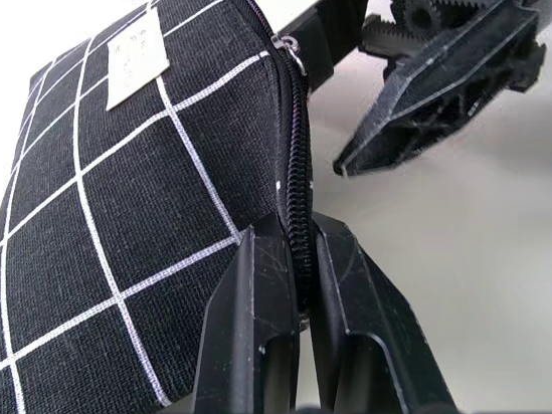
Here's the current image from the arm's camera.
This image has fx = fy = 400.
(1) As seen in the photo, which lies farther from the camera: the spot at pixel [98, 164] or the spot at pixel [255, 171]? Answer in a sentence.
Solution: Of the spot at pixel [98, 164] and the spot at pixel [255, 171], the one with the larger depth is the spot at pixel [98, 164].
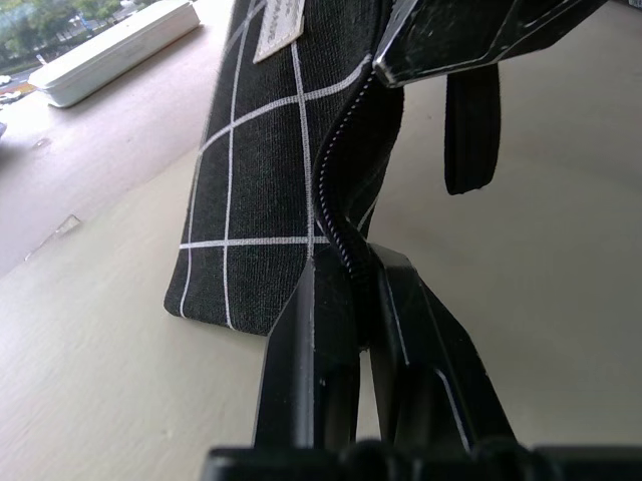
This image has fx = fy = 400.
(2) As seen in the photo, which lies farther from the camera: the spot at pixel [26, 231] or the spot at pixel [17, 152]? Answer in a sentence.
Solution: Of the spot at pixel [26, 231] and the spot at pixel [17, 152], the one with the larger depth is the spot at pixel [17, 152].
